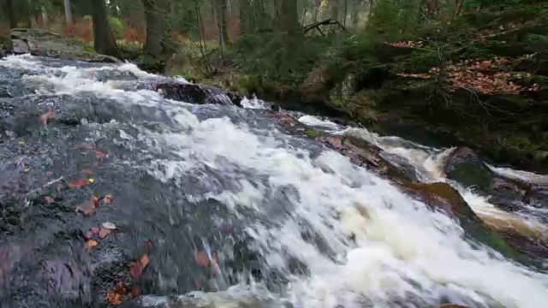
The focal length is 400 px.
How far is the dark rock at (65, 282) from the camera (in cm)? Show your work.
Endpoints: (48, 281), (91, 281)
True size ~ 28.9 cm
Size in the image = 91 - 48 = 43 px
Distance from the camera = focal length * true size / size in the image = 400 * 28.9 / 43 = 268.8 cm
